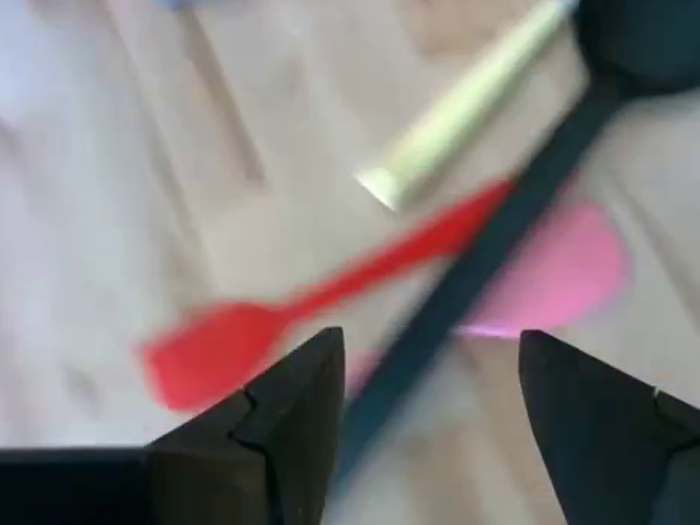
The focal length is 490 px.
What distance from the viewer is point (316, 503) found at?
8.4 cm

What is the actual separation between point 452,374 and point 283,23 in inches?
7.10

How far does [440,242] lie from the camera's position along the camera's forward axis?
0.198 meters

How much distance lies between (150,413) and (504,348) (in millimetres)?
163

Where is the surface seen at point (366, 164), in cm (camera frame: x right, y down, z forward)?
(0.8, -4.3, 21.6)

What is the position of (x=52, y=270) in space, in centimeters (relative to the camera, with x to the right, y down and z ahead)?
(-15.0, 0.4, 26.0)

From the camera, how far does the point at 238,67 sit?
0.241m

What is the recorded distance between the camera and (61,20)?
10.94 inches

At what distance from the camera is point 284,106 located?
232mm

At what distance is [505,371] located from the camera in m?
0.188

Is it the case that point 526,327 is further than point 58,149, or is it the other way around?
point 58,149

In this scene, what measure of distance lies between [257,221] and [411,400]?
0.105m

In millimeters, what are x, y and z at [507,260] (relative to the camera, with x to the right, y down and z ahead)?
(63, -1, 190)

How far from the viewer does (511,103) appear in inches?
7.85

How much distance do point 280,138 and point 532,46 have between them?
116 mm

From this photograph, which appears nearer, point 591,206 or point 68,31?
point 591,206

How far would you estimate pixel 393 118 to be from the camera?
21.5 cm

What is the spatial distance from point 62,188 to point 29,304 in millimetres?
62

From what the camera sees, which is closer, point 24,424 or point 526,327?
point 526,327

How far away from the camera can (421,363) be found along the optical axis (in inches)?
7.76

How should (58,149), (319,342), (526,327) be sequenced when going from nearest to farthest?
(319,342), (526,327), (58,149)

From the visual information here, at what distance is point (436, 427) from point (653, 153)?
0.138 m

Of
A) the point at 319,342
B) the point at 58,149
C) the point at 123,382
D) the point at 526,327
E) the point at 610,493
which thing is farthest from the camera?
the point at 58,149
